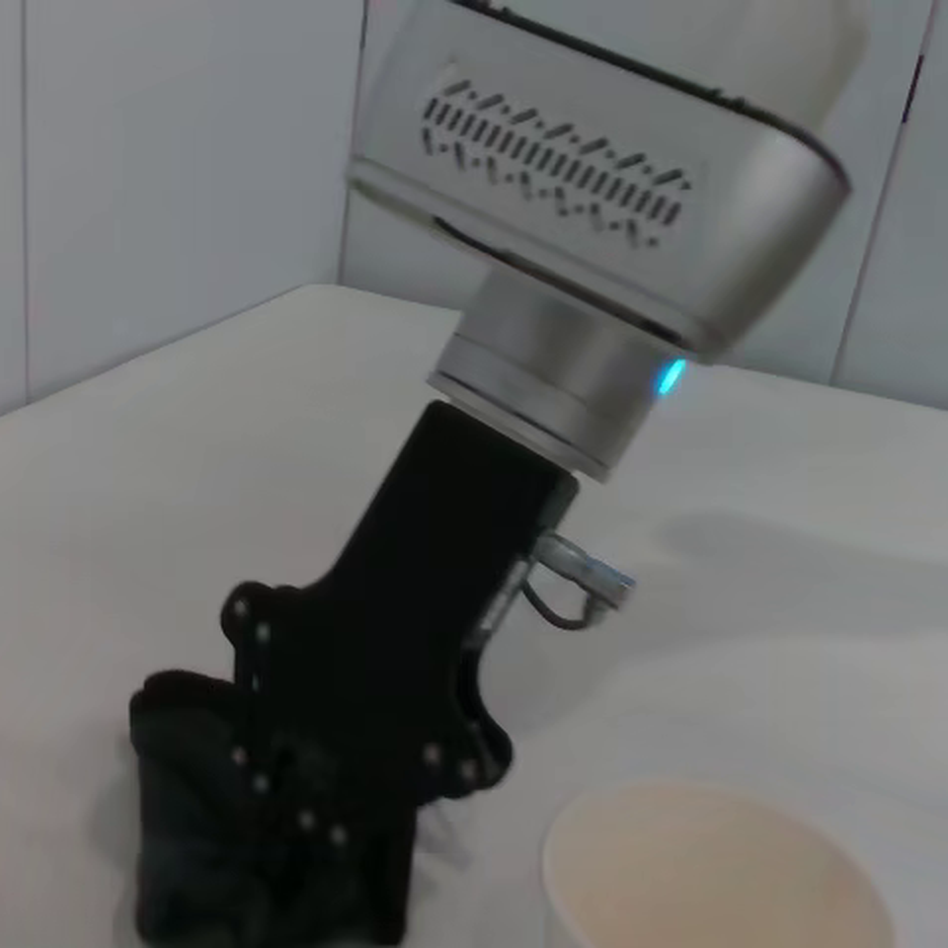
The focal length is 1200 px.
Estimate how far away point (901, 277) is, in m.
0.83
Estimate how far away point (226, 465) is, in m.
0.63
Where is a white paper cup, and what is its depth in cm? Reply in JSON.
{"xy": [648, 864], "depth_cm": 29.3}
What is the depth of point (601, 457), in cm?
29.6
